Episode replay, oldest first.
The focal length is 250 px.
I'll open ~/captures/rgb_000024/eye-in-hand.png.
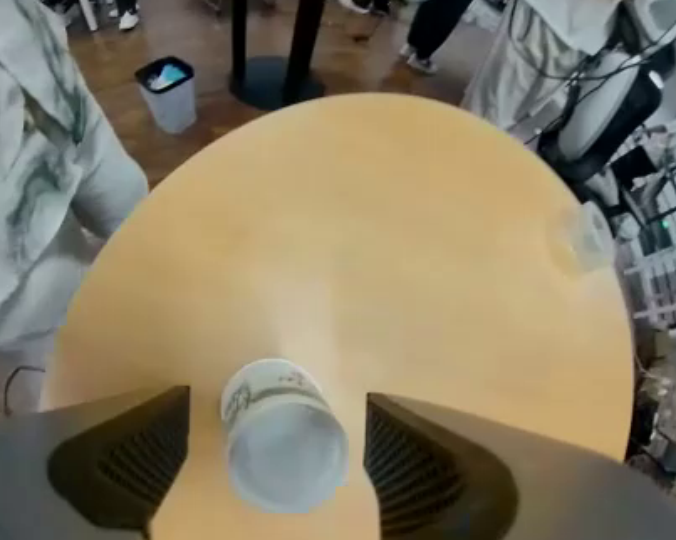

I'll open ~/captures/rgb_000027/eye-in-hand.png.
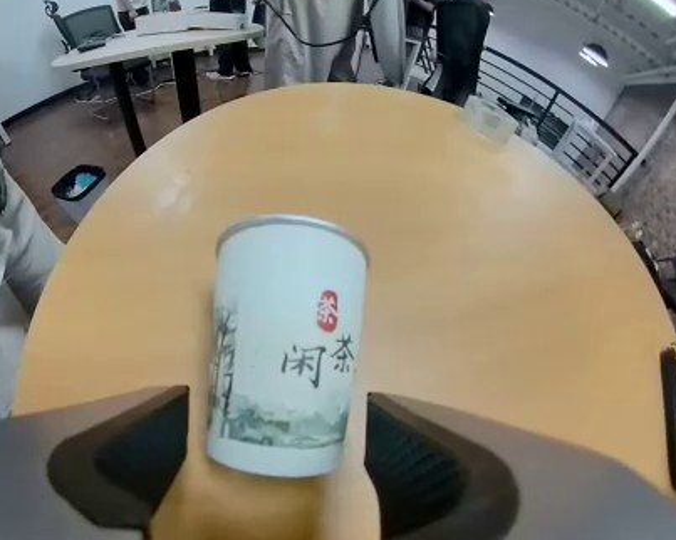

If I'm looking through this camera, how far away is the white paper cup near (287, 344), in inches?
3.2
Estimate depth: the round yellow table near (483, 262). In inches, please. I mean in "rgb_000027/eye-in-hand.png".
8.5
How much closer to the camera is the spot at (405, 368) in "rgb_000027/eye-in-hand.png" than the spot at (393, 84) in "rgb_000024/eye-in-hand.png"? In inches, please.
55.4
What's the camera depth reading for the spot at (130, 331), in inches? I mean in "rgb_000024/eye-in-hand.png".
5.6
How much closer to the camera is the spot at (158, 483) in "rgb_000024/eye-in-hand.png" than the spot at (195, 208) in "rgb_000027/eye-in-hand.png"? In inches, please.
4.5
